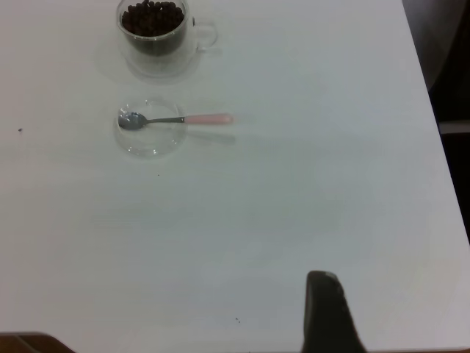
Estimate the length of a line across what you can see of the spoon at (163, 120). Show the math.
Actual size ≈ 14.0 cm
Edge pixels: (118, 120), (231, 120)
Apparent size = 231 - 118 = 113 px
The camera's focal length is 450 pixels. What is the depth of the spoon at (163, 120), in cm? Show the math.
Distance from the camera = focal length × actual size / apparent size = 450 × 14.0 / 113 = 55.8 cm
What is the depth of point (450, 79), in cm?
85.0
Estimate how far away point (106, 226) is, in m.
0.495
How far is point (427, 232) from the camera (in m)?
0.490
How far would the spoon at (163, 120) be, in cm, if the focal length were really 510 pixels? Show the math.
Distance from the camera = focal length × actual size / apparent size = 510 × 14.0 / 113 = 63.2 cm
